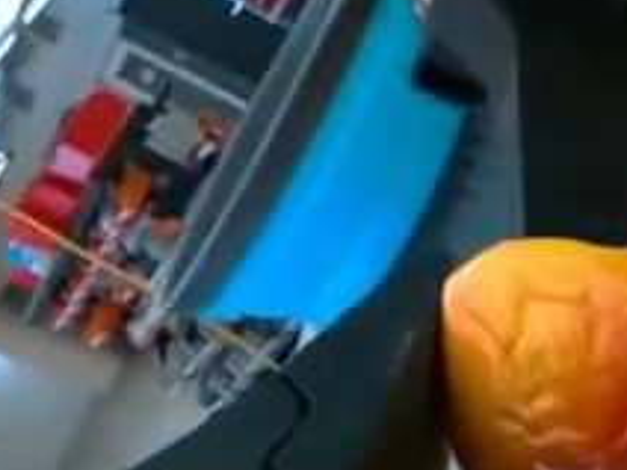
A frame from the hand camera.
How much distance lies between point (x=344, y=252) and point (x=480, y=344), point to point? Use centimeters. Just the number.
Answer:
30.1
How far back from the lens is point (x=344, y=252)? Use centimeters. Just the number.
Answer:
38.8
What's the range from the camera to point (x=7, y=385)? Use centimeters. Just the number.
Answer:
524.3
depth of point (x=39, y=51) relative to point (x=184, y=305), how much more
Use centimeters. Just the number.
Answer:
509.4
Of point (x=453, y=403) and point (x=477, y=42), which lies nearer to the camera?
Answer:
point (x=453, y=403)
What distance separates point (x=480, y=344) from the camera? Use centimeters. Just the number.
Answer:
8.7
